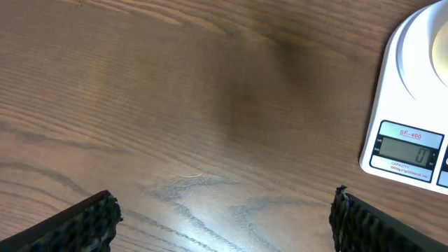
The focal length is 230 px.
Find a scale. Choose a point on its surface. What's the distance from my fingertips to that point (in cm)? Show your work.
Where the fingertips would meet: at (223, 206), depth ≈ 9.5 cm
Scale: at (404, 153), depth ≈ 24.9 cm
Forward = object depth − fingertip depth = 24.9 − 9.5 = 15.4 cm
Right of the fingertips ≈ 19.9 cm
Down from the fingertips ≈ -0.4 cm
Straight-line distance = √(forward² + right² + down²) = √(15.4² + 19.9² + (-0.4)²) = 25.2 cm
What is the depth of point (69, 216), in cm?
7.1
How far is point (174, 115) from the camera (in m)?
0.289
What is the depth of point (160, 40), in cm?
30.4
